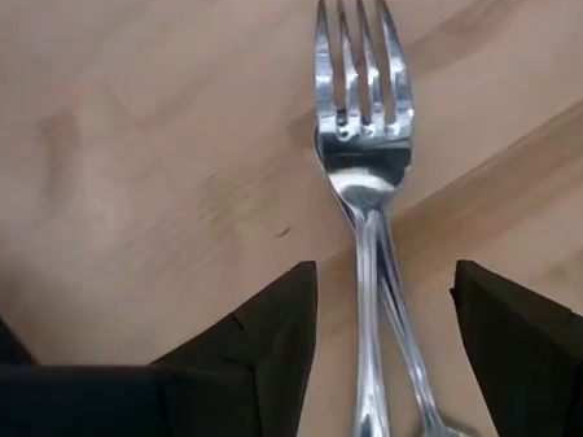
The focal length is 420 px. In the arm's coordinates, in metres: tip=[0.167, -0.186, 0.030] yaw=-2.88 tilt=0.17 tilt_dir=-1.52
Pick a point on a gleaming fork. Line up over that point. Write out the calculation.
Gleaming fork: pixel (365, 167)
Spot straight below the gripper: (372, 247)
Offset right in the image ≈ -0.002 m
Offset up in the image ≈ 0.026 m
Image right, in the arm's axes = (cos(yaw), sin(yaw)) = (cos(-2.88), sin(-2.88)) = (-0.966, -0.259)
Image up, in the arm's axes = (-sin(yaw), cos(yaw)) = (0.259, -0.966)
Move = offset right × image right + offset up × image up = -0.002 × (-0.966, -0.259) + 0.026 × (0.259, -0.966) = (0.009, -0.025) m
Target = tip + move = (0.167, -0.186) + (0.009, -0.025) = (0.176, -0.211) m
Distance to move = √(0.009² + (-0.025)²) = 0.027 m
Lined up before moving (within 0.02 m)? 0.027 ≥ 0.02, so no
